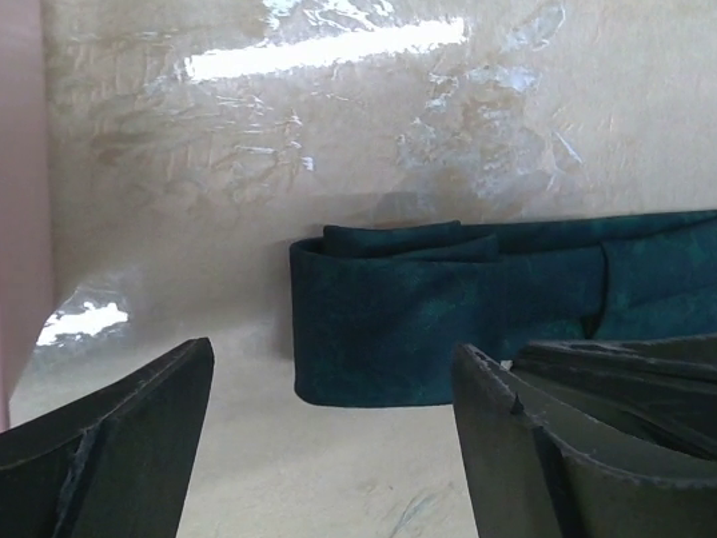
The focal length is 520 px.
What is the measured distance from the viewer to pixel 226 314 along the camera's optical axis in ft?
0.656

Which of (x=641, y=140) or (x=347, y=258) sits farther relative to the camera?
(x=641, y=140)

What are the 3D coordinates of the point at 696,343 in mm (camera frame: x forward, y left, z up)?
(133, -87, -19)

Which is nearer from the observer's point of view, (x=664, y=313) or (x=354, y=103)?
(x=354, y=103)

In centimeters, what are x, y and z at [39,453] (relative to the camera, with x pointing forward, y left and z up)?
(7.1, 4.4, -2.5)

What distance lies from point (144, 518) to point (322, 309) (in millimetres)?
88

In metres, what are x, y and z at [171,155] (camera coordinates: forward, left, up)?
(0.179, 0.065, 0.039)

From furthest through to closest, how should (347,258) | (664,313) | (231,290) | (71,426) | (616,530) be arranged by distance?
(664,313) → (231,290) → (347,258) → (71,426) → (616,530)

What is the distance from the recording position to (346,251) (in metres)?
0.186

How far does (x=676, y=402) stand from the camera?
0.126 metres

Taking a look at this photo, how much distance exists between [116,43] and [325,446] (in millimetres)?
175

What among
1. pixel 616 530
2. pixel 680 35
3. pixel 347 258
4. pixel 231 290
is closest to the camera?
pixel 616 530

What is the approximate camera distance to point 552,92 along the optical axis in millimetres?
215

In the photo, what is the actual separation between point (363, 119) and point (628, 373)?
123 mm

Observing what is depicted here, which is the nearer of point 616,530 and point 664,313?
point 616,530

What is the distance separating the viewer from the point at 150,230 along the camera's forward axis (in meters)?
0.184

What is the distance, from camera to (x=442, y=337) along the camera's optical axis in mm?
179

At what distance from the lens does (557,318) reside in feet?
0.774

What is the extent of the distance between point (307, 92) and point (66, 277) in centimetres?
10.7

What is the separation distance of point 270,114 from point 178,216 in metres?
0.049

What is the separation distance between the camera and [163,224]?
184mm

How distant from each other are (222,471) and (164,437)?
0.119 meters

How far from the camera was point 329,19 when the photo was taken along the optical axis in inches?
7.17
